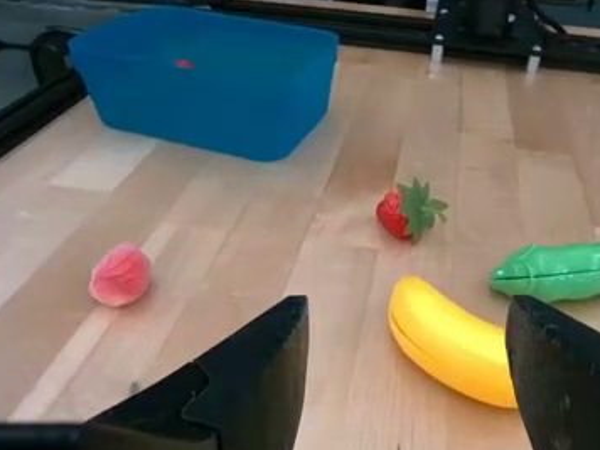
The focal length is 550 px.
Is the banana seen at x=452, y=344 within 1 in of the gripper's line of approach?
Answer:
No
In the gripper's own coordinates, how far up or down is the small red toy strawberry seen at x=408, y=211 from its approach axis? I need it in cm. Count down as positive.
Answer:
5.0
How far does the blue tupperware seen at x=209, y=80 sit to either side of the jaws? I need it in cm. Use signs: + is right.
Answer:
-11.8
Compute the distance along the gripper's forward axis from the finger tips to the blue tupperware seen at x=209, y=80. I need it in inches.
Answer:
11.7
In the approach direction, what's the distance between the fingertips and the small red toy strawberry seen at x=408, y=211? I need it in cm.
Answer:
22.1
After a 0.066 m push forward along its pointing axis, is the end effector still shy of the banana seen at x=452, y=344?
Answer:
Yes
